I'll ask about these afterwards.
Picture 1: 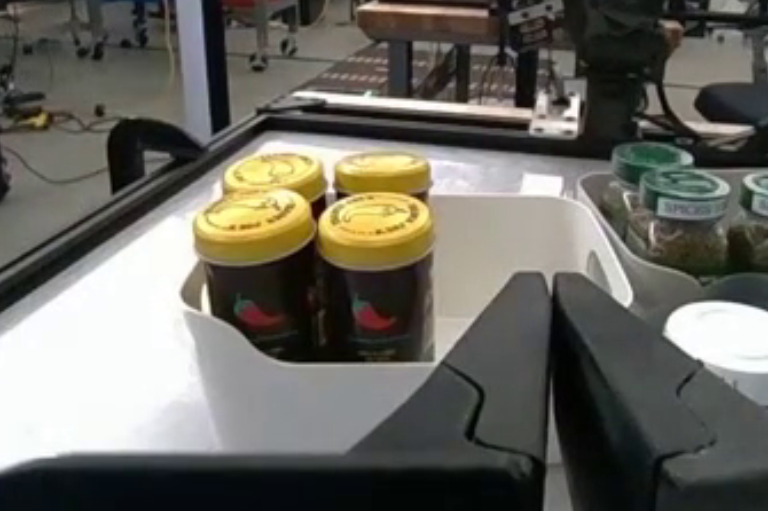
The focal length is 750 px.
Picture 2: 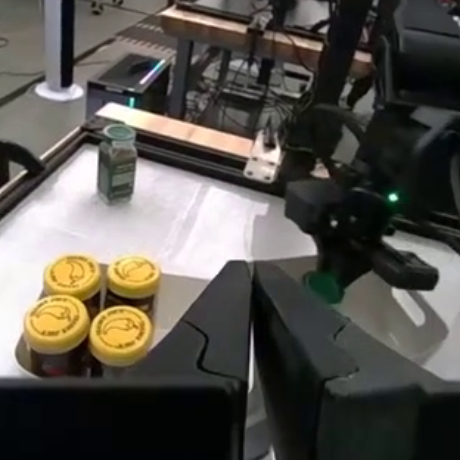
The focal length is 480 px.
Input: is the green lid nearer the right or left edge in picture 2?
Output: right
